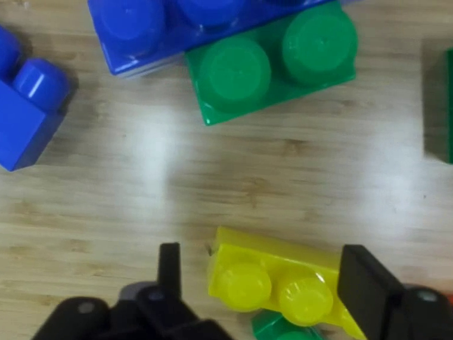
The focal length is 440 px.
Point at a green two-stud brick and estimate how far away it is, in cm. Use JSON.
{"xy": [273, 64], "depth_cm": 16.4}
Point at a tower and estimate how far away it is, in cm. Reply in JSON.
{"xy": [167, 25], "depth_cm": 16.5}
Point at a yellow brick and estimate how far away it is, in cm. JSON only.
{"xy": [279, 279], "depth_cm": 22.2}
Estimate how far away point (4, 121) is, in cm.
22.7
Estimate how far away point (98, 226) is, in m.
0.271
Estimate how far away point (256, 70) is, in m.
0.151
